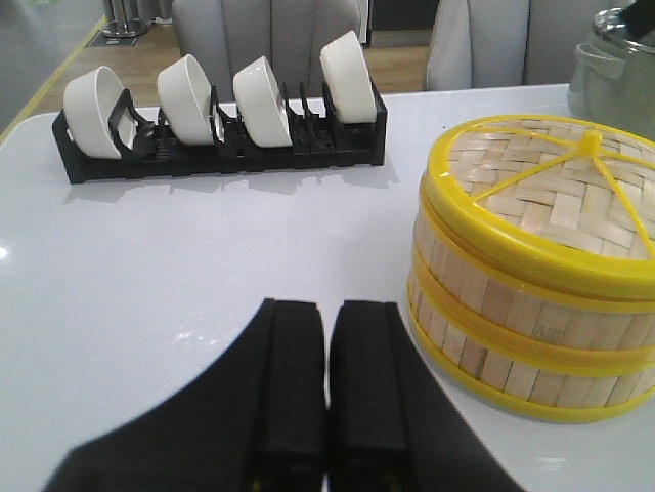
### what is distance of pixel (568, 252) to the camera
It's roughly 30.4 cm from the lens.

